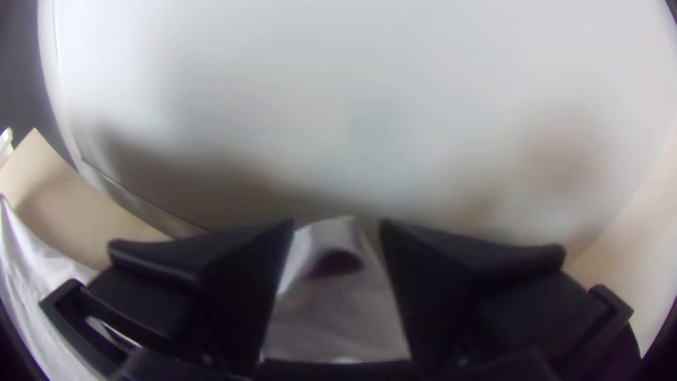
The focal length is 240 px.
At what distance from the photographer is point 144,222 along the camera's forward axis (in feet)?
0.570
